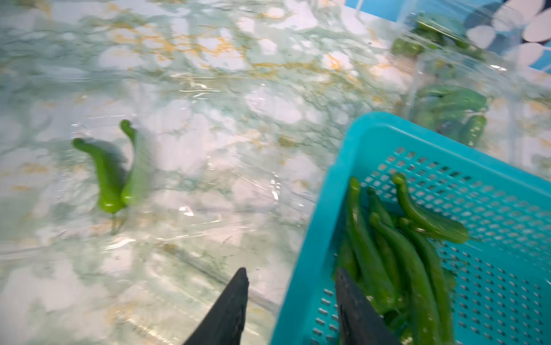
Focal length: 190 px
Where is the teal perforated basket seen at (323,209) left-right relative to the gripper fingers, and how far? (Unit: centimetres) right: 2.6
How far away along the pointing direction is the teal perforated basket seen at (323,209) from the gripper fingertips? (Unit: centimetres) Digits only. 5.0
